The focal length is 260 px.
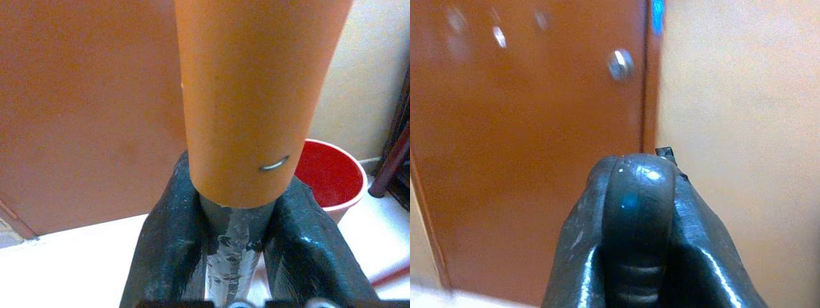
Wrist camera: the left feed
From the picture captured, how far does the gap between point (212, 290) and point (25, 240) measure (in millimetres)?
1043

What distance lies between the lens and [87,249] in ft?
2.892

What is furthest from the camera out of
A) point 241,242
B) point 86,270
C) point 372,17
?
point 86,270

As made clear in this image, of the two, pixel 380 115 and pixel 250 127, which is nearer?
pixel 250 127

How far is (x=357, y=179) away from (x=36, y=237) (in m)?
1.044

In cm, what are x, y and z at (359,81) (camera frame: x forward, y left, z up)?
(74.0, -43.2, 20.8)

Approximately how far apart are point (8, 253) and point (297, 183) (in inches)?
45.28

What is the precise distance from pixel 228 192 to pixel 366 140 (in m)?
1.002

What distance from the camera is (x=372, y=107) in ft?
2.655

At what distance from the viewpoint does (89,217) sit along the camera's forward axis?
0.885 metres

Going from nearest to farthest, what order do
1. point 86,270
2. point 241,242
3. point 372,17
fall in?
point 241,242 → point 372,17 → point 86,270

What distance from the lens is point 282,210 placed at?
0.067 metres

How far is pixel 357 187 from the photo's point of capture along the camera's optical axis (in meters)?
0.696

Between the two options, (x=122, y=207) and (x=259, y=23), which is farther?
(x=122, y=207)

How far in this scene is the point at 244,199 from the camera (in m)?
0.061

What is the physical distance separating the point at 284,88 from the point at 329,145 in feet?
2.535

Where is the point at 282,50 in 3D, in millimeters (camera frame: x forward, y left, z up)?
(54, -15, 22)

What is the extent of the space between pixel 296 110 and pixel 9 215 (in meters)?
1.000

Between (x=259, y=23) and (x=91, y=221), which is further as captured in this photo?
(x=91, y=221)

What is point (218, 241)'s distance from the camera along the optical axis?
0.072 metres

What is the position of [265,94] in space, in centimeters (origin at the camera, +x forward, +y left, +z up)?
(6.0, -1.3, 1.4)

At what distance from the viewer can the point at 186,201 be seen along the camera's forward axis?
2.62 inches

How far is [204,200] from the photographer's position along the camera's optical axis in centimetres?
6.7
